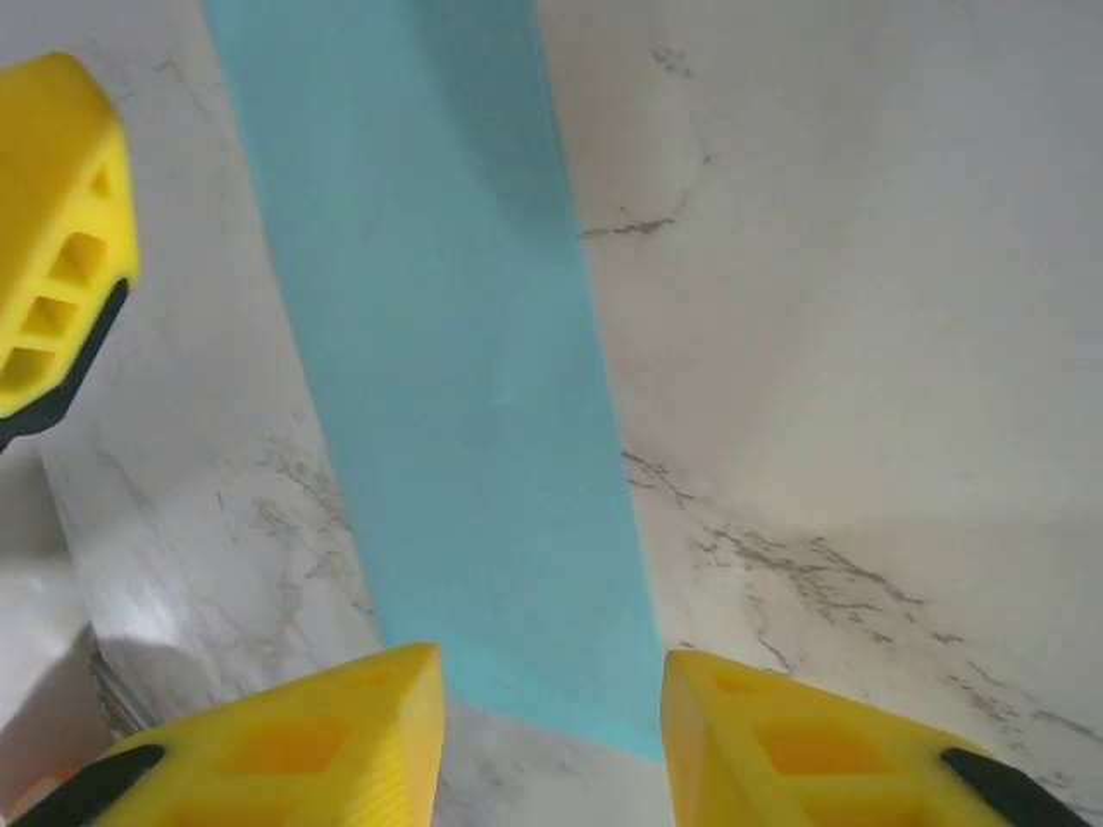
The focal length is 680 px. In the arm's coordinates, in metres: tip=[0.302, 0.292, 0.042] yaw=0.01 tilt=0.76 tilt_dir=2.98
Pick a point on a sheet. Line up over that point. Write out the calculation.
Sheet: pixel (450, 397)
Going straight down, the gripper lands at: (680, 593)
Error right in the picture ≈ -0.057 m
Error up in the picture ≈ 0.024 m
Picture right, in the arm's axes = (cos(yaw), sin(yaw)) = (cos(0.01), sin(0.01)) = (1.000, 0.010)
Picture up, in the arm's axes = (-sin(yaw), cos(yaw)) = (-0.010, 1.000)
Move = error right × picture right + error up × picture up = -0.057 × (1.000, 0.010) + 0.024 × (-0.010, 1.000) = (-0.057, 0.023) m
Goal = tip + move = (0.302, 0.292) + (-0.057, 0.023) = (0.245, 0.315) m
Distance to move = √((-0.057)² + 0.023²) = 0.061 m
Lined up before the move (within 0.02 m)? 0.061 ≥ 0.02, so no
